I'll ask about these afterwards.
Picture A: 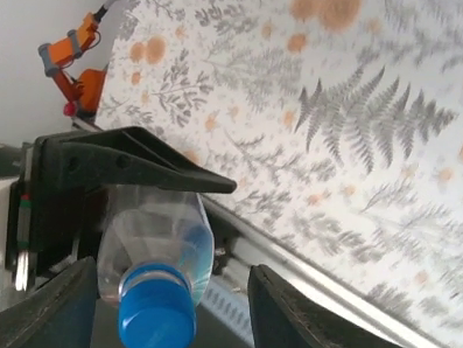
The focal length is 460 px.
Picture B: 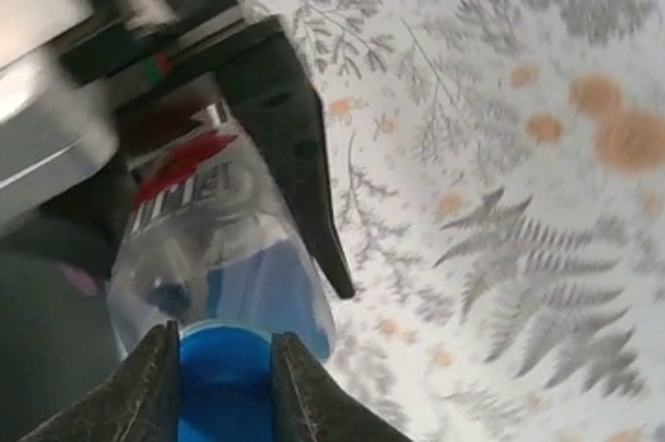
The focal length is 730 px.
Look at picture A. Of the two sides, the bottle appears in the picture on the left.
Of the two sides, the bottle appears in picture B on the left.
